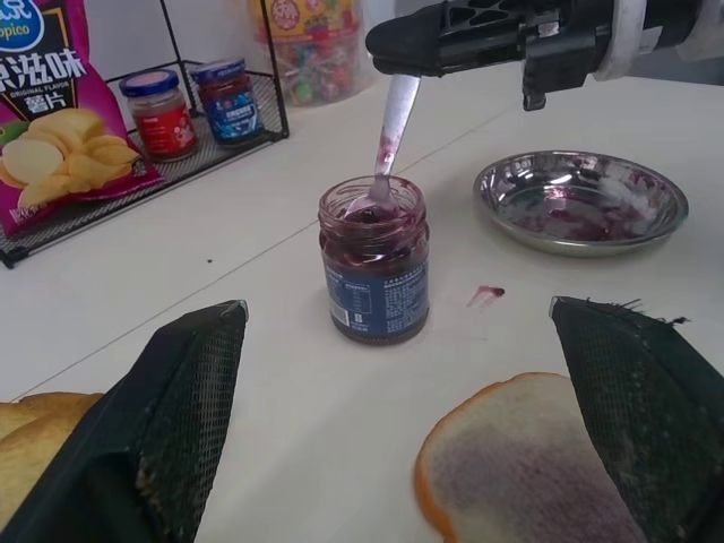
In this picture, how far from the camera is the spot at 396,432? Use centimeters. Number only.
20.4
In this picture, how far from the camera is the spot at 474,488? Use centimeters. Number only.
16.9
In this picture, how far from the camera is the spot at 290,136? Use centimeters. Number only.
50.8
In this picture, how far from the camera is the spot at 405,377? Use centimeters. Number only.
22.9
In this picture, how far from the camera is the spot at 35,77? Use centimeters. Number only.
32.3
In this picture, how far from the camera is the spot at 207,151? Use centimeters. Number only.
48.4
